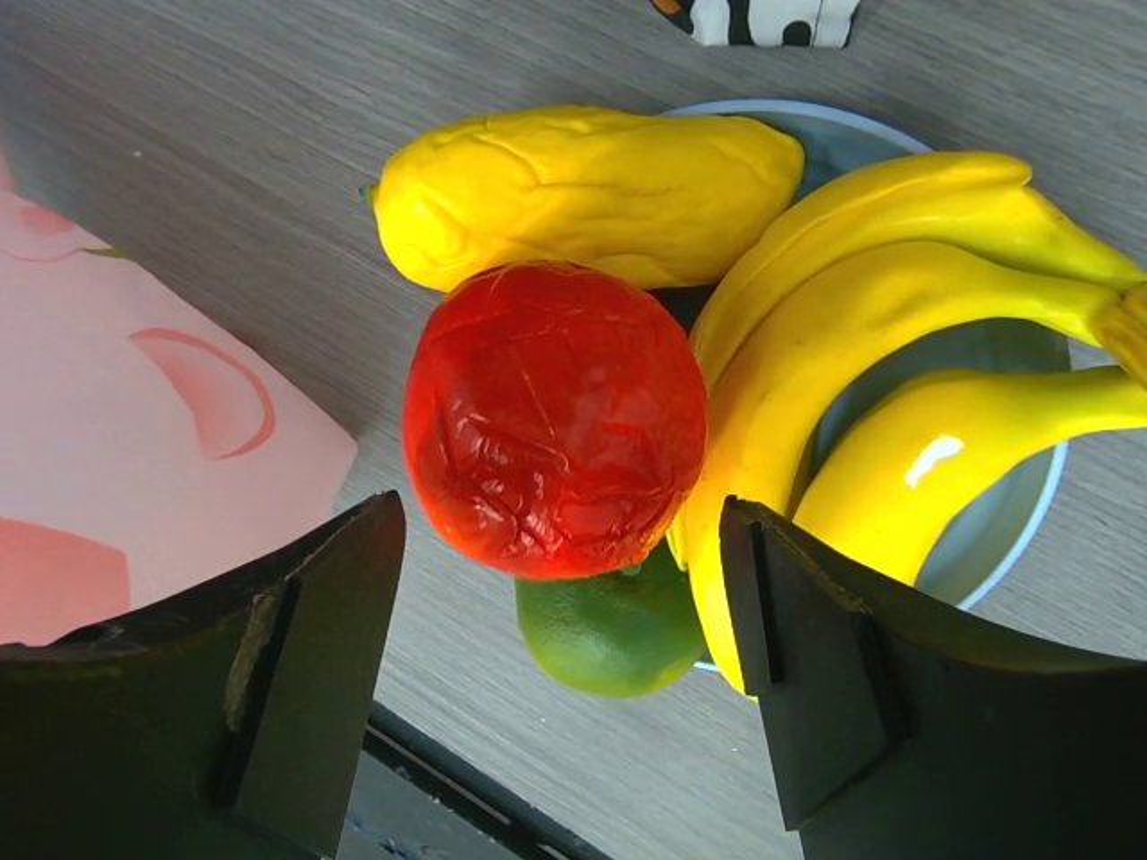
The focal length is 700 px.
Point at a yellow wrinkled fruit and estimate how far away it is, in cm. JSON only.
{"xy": [592, 189], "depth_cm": 17.8}
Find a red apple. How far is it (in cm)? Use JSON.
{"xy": [547, 412], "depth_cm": 14.3}
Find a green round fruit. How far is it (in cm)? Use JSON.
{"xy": [603, 629], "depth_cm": 22.2}
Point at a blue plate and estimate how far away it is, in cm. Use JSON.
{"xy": [1002, 540], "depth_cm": 21.9}
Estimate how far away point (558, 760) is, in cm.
34.9
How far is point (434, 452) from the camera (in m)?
0.150
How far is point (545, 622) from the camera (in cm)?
22.7
